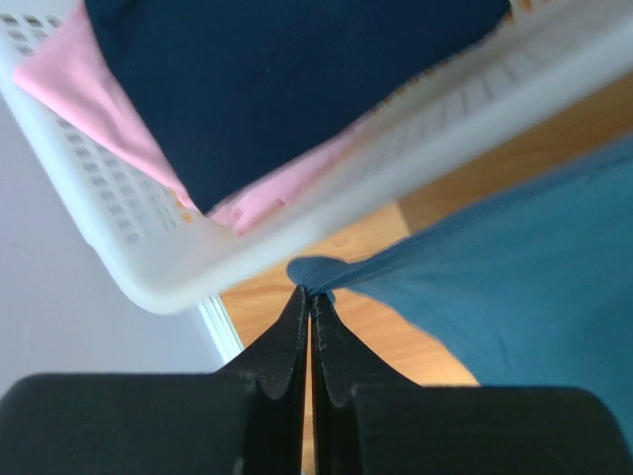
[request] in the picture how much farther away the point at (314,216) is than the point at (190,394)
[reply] Close to 16.1 centimetres.
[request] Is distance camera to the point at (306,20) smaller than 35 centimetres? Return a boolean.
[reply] true
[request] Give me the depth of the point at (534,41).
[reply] 21.0 centimetres from the camera.
